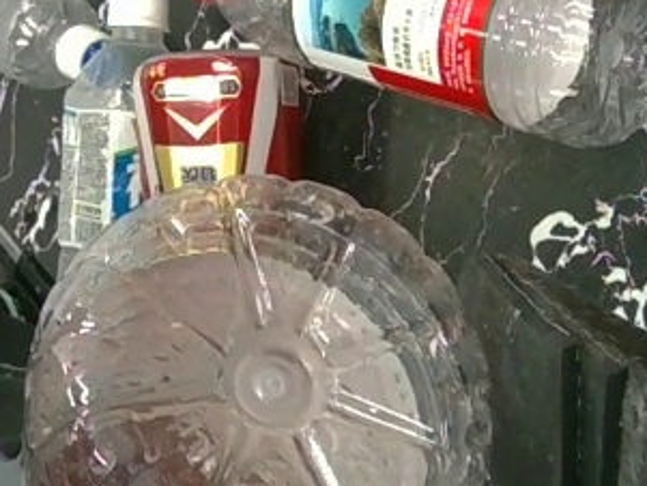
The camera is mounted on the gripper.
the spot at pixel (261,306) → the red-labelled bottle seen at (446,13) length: 0.202 metres
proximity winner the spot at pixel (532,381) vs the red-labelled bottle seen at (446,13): The spot at pixel (532,381)
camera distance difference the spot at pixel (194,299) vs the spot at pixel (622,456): 0.030 metres
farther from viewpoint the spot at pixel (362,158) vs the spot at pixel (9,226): The spot at pixel (9,226)
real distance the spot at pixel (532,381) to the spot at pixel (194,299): 0.044 metres
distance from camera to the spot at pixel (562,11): 0.284 metres
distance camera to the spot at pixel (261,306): 0.124 metres
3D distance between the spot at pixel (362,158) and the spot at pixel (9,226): 0.323 metres
